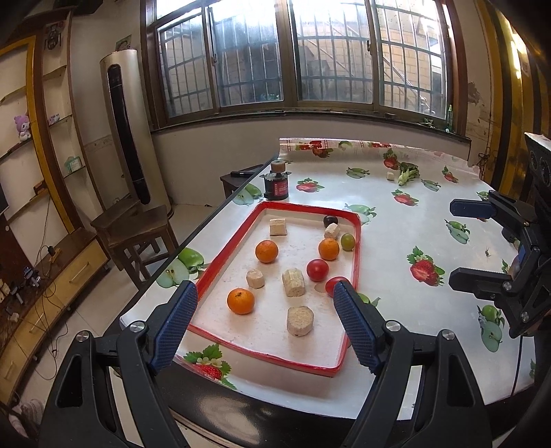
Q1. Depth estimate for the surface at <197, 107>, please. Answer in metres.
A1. 1.737 m

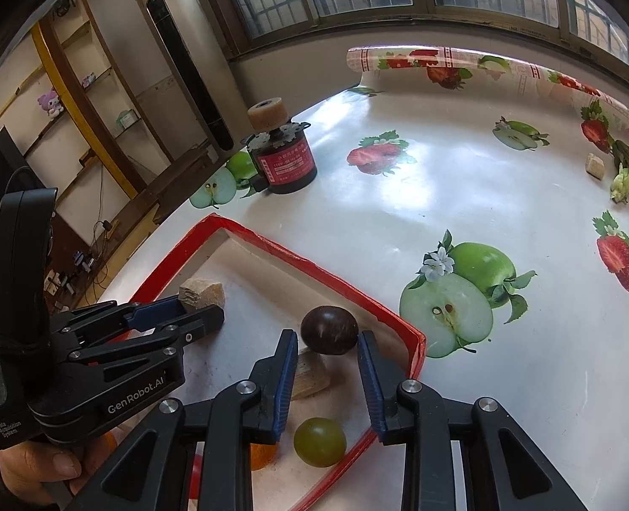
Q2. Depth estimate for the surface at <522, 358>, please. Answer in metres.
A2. 0.104 m

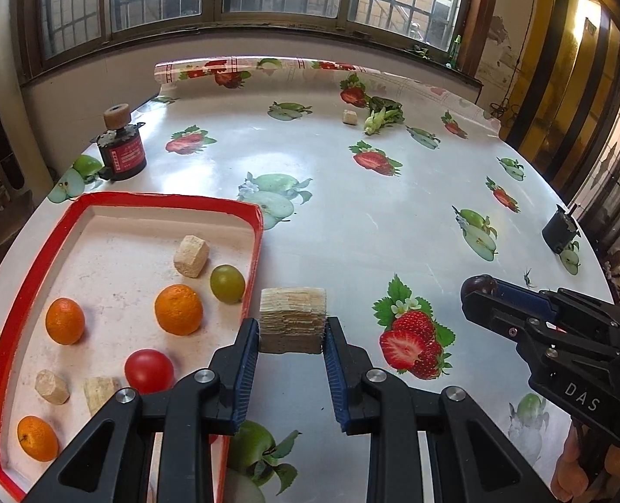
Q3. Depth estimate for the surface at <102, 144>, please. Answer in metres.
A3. 0.226 m

